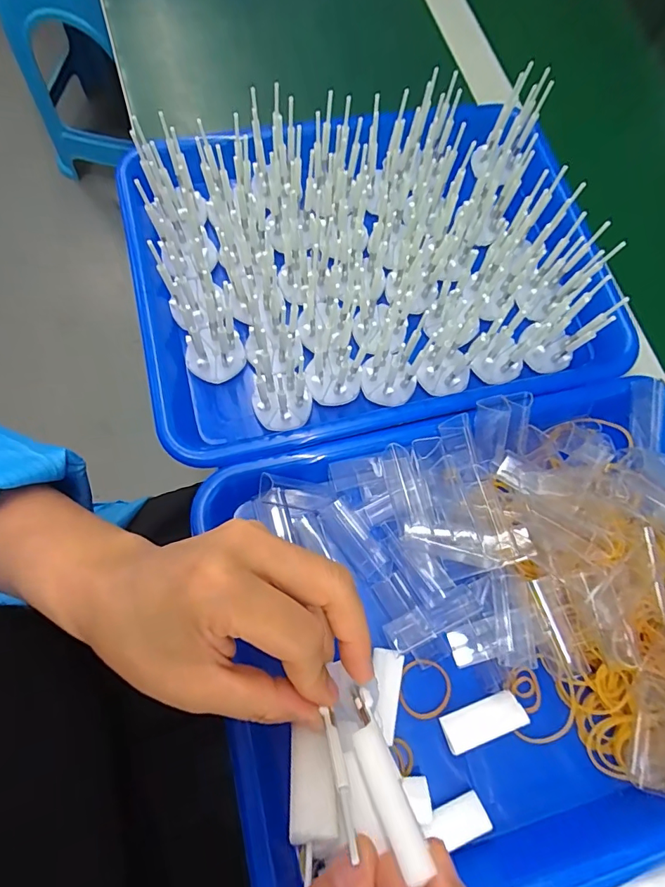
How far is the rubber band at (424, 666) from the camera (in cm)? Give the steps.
Endpoints: (425, 659), (425, 721)
True size ≈ 3.6 cm
Size in the image = 721 − 659 = 62 px
Focal length ≈ 450 px
Depth = focal length × true size ÷ size in the image = 450 × 3.6 ÷ 62 = 26.1 cm
